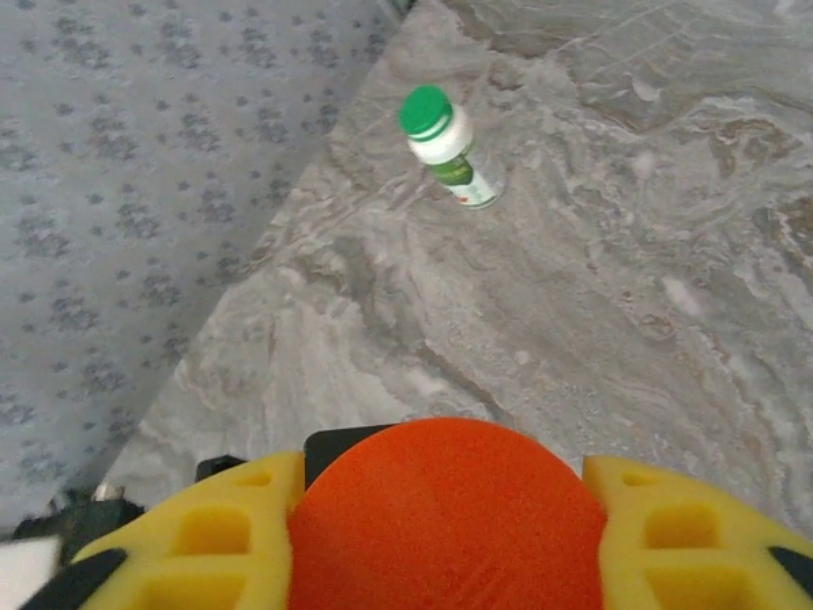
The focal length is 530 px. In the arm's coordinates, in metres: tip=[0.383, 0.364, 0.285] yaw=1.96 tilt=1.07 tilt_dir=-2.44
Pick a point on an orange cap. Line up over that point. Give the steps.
Orange cap: at (448, 488)
Where the gripper would land: (443, 485)
Offset right in the picture ≈ 0.011 m
Offset up in the picture ≈ -0.005 m
Picture right, in the arm's axes = (cos(yaw), sin(yaw)) = (cos(1.96), sin(1.96)) = (-0.379, 0.925)
Picture up, in the arm's axes = (-sin(yaw), cos(yaw)) = (-0.925, -0.379)
Move = offset right * picture right + offset up * picture up = 0.011 * (-0.379, 0.925) + (-0.005) * (-0.925, -0.379) = (0.000, 0.012) m
New position = tip + move = (0.383, 0.364) + (0.000, 0.012) = (0.383, 0.376) m
Distance to move = sqrt(0.000^2 + 0.012^2) = 0.012 m
Lined up before moving (within 0.02 m)? 0.012 < 0.02, so yes
